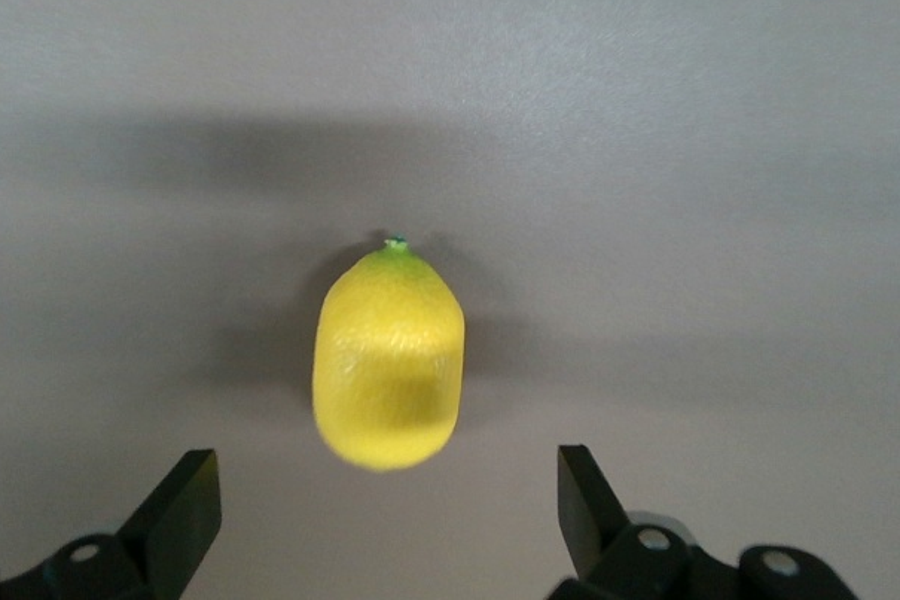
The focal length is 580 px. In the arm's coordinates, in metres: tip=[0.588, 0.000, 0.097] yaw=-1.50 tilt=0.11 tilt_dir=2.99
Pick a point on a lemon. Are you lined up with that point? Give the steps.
Lemon: at (389, 340)
Where the gripper would land: (399, 385)
Offset right in the picture ≈ -0.004 m
Offset up in the picture ≈ 0.015 m
Picture right, in the arm's axes = (cos(yaw), sin(yaw)) = (cos(-1.50), sin(-1.50)) = (0.071, -0.997)
Picture up, in the arm's axes = (-sin(yaw), cos(yaw)) = (0.997, 0.071)
Move = offset right * picture right + offset up * picture up = -0.004 * (0.071, -0.997) + 0.015 * (0.997, 0.071) = (0.015, 0.005) m
Goal = tip + move = (0.588, 0.000) + (0.015, 0.005) = (0.603, 0.005) m
Length of the move = sqrt(0.015^2 + 0.005^2) = 0.016 m
Lined up (within 0.02 m)? 0.016 < 0.02, so yes
